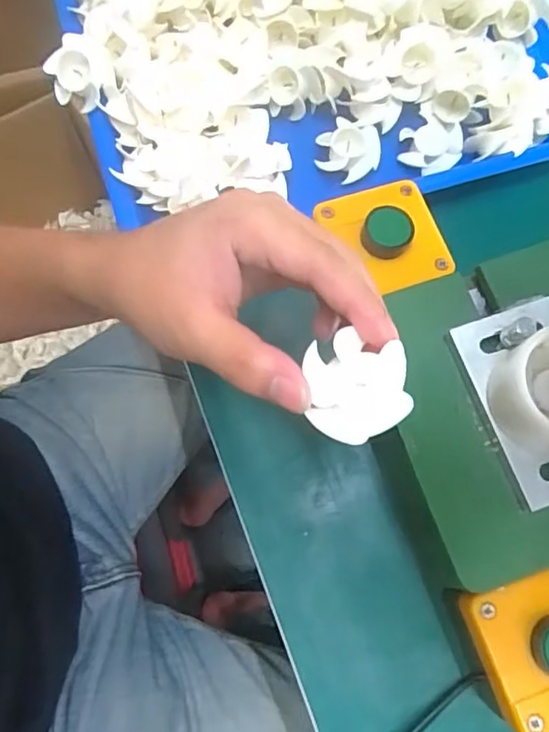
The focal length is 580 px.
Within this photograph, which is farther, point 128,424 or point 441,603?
point 128,424

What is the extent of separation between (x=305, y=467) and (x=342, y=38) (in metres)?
0.28

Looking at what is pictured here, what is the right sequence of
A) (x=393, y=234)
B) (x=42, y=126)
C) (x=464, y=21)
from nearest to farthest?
(x=393, y=234) < (x=464, y=21) < (x=42, y=126)

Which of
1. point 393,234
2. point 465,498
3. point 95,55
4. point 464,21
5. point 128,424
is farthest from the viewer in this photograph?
point 128,424

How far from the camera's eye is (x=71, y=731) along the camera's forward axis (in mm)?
424

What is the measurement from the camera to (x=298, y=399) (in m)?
0.21

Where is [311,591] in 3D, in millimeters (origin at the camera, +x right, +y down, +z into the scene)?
(22, 131, 336)

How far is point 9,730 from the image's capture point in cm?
36.6

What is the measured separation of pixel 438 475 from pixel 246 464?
0.380ft

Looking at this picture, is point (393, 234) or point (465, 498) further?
point (393, 234)

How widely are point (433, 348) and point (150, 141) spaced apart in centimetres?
22.5

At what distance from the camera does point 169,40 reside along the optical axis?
15.32 inches

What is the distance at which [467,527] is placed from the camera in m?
0.29

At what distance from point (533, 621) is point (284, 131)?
13.37 inches

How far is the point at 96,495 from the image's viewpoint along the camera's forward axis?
50.3 centimetres

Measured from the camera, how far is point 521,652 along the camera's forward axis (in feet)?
0.91

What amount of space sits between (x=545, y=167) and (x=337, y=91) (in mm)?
153

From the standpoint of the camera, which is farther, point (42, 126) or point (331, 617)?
point (42, 126)

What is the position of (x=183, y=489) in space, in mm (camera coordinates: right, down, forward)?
(-135, 184, 858)

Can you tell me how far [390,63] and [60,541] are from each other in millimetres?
418

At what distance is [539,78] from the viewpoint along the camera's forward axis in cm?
39.7

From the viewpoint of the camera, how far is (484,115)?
39.8cm

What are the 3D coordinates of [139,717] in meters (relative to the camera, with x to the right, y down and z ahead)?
(-0.102, 0.265, 0.435)
